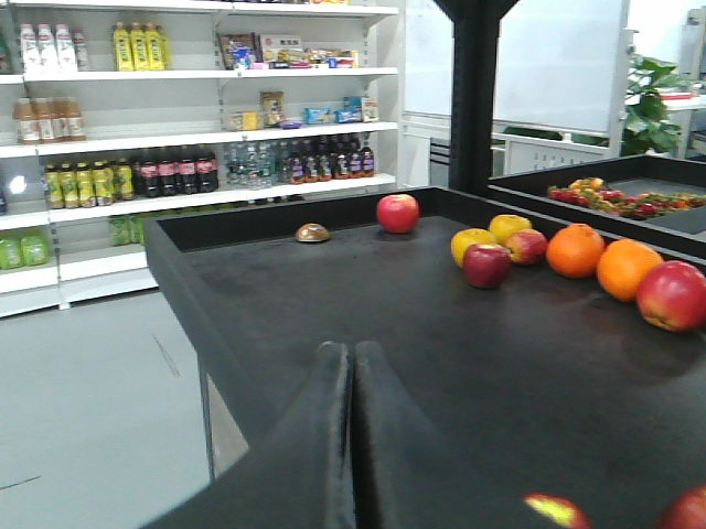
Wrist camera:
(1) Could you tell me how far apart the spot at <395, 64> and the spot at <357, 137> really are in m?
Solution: 0.50 m
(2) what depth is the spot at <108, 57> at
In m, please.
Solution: 2.67 m
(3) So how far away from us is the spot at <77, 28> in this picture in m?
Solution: 2.54 m
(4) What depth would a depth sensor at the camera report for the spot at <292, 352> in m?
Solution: 0.73 m
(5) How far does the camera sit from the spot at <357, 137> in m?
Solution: 3.25 m
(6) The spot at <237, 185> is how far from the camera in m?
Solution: 3.04 m
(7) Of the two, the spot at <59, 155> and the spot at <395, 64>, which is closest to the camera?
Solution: the spot at <59, 155>
